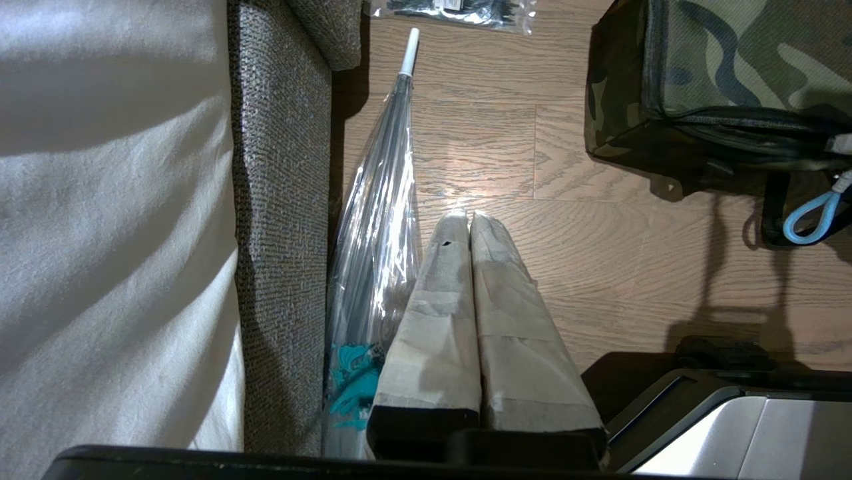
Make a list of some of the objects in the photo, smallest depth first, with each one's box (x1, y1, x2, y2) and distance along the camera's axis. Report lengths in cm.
- white blanket: [0, 0, 243, 479]; 17.4 cm
- gray fabric sofa: [228, 0, 361, 455]; 32.8 cm
- camouflage bag: [584, 0, 852, 183]; 41.0 cm
- clear plastic umbrella: [323, 29, 419, 459]; 53.9 cm

